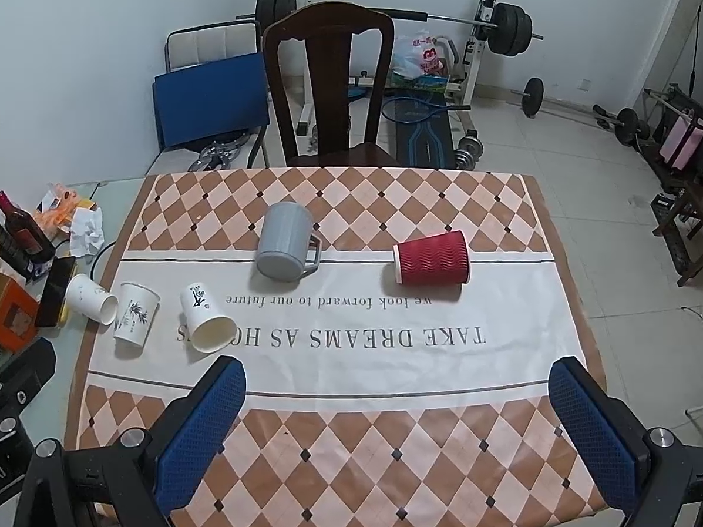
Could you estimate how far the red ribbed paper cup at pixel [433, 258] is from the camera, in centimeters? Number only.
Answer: 56
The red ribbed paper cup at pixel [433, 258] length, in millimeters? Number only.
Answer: 113
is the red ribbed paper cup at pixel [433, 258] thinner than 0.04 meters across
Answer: Nope.
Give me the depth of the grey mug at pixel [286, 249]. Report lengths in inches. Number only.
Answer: 21
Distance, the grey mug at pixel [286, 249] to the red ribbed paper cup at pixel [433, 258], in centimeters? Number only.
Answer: 23
